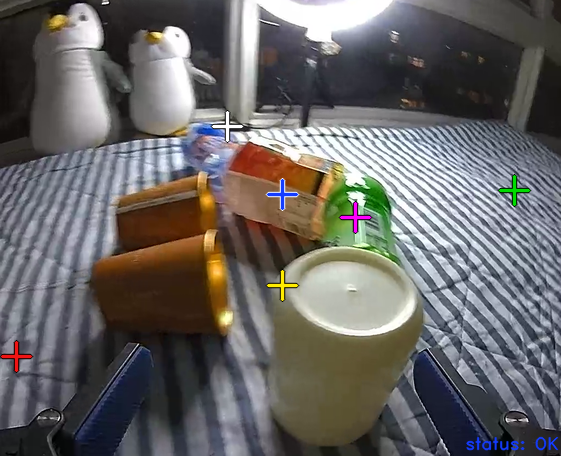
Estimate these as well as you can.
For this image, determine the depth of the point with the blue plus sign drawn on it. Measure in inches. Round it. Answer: 12
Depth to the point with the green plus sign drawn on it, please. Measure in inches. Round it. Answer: 20
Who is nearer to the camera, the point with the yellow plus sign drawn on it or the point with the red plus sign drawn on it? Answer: point with the yellow plus sign drawn on it
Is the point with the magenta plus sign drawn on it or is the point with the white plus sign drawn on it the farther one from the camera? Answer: point with the white plus sign drawn on it
